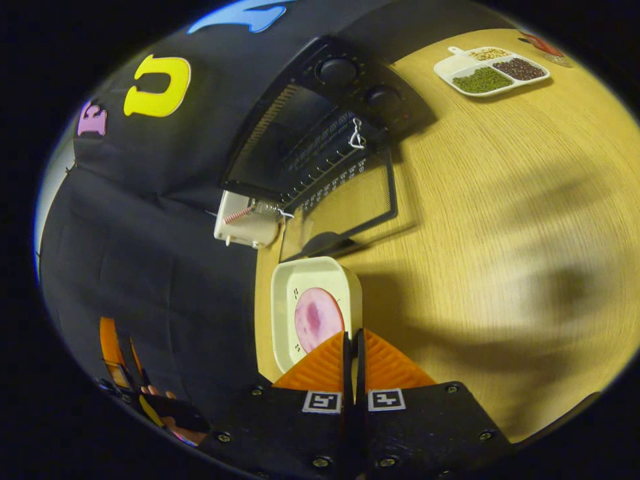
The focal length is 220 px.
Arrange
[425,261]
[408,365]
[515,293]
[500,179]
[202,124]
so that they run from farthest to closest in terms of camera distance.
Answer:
[202,124], [425,261], [500,179], [515,293], [408,365]

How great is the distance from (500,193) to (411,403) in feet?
0.61

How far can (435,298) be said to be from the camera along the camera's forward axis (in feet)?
0.55

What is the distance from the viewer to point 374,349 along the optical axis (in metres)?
0.11

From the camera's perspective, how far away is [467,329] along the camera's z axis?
0.13 metres

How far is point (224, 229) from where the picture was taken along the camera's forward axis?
47.6 centimetres

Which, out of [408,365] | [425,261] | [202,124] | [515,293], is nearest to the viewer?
[408,365]

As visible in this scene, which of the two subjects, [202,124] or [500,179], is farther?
[202,124]

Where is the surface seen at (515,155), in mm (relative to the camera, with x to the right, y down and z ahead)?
(172, -91, 116)

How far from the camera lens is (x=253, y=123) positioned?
0.736ft

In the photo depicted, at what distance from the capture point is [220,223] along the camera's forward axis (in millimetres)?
458

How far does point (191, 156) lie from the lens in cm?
61.4

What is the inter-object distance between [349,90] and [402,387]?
27.6 centimetres

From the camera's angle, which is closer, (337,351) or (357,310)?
(337,351)

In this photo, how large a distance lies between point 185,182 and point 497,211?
911 millimetres

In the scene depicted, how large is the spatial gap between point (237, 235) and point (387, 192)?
1.355ft

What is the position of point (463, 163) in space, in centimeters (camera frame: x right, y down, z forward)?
(14.0, -9.0, 16.7)

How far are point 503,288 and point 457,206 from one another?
9.6 cm

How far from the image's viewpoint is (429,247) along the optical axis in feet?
0.61

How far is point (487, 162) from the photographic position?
14.3cm

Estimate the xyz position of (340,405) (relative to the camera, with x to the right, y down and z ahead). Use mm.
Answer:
(4, 69, 56)

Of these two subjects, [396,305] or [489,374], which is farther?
[396,305]

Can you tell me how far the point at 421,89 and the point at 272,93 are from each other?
0.748ft
